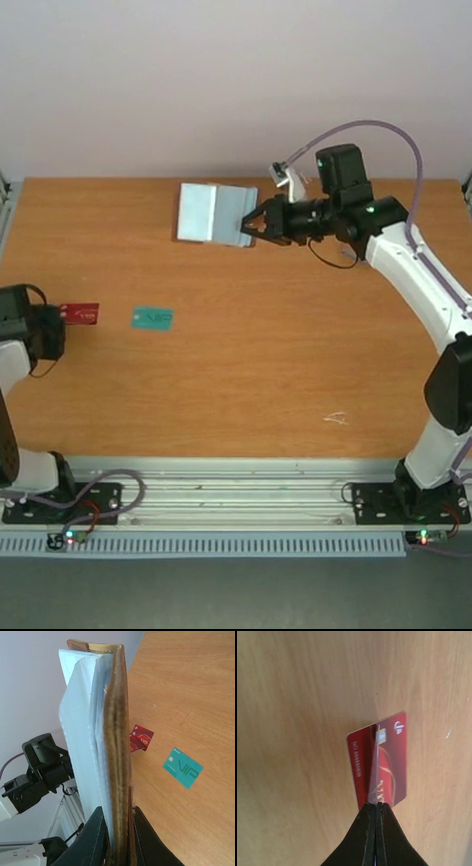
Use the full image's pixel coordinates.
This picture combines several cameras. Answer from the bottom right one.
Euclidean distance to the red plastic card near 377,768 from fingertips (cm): 5.4
